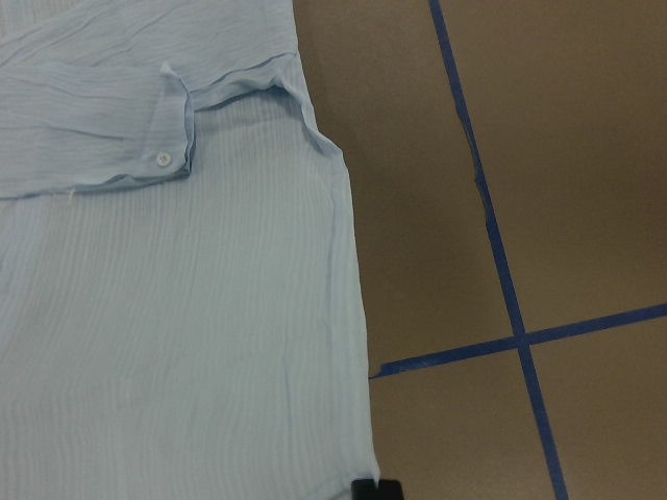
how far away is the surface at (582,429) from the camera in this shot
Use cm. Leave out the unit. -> 38.2
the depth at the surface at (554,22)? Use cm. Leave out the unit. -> 44.1
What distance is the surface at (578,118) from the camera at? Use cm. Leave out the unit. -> 42.5
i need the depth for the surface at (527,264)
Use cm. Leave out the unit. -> 40.5
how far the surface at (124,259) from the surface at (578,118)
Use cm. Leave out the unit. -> 40.2
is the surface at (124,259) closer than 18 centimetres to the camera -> no
